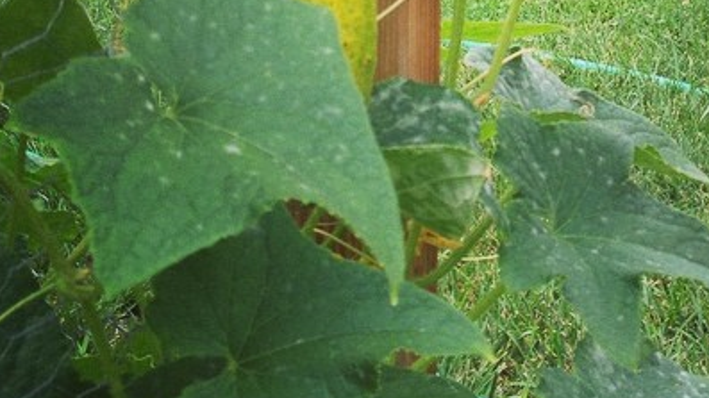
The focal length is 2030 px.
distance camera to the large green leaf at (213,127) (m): 0.886
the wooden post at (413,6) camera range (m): 1.319
